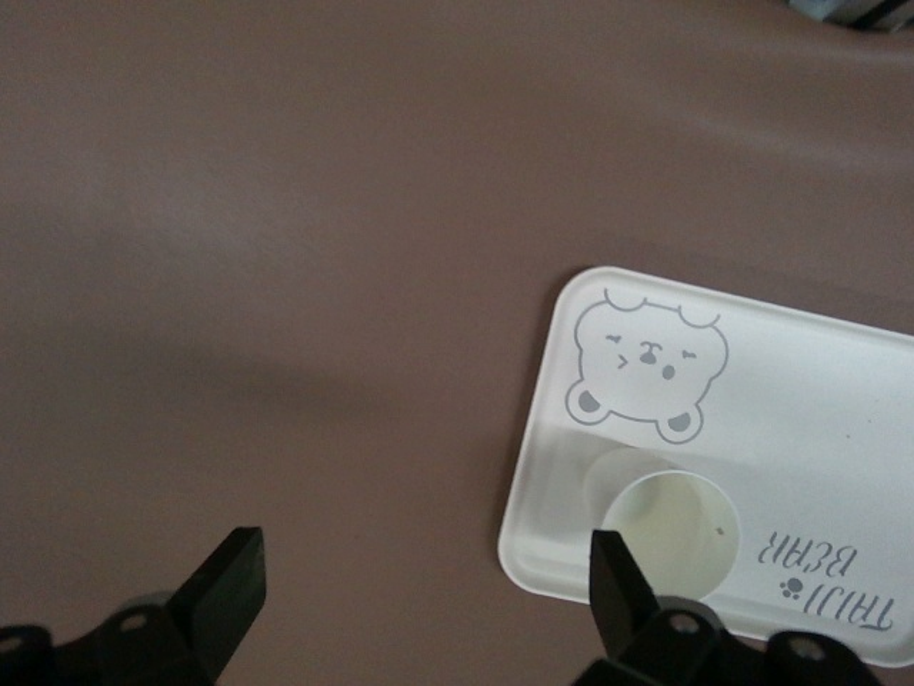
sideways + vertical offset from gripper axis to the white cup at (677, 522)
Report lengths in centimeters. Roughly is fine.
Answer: Right 15 centimeters / down 7 centimeters
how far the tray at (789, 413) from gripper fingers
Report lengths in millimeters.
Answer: 307 millimeters
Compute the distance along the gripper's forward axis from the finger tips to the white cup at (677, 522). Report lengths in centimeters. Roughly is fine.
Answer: 20 centimeters
